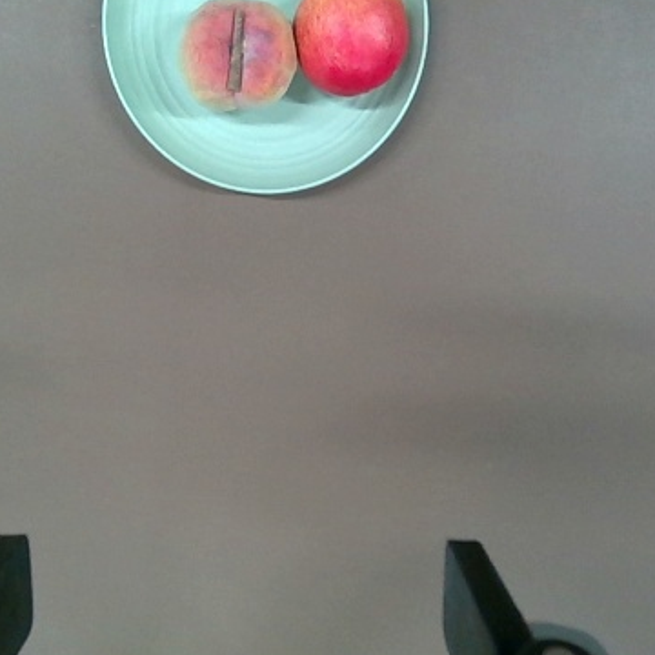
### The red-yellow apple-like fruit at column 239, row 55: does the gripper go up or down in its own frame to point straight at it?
up

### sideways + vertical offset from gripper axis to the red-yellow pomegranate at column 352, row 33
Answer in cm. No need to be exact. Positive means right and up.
[+5, +19]

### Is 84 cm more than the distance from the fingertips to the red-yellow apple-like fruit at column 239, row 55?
Yes

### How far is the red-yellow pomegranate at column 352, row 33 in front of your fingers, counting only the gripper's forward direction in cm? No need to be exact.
31

